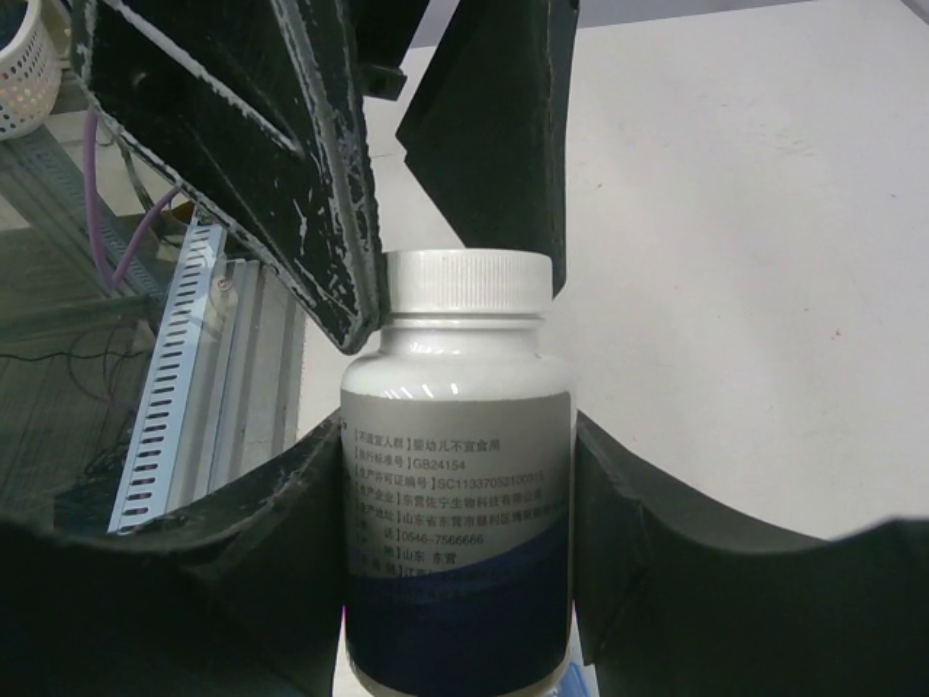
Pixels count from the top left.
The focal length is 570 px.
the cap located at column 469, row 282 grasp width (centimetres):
1.1
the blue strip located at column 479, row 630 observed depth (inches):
3.9
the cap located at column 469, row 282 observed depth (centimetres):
10.2
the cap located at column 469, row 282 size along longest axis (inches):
1.3
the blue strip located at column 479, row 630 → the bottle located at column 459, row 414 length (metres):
0.039
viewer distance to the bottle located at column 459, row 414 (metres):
0.097
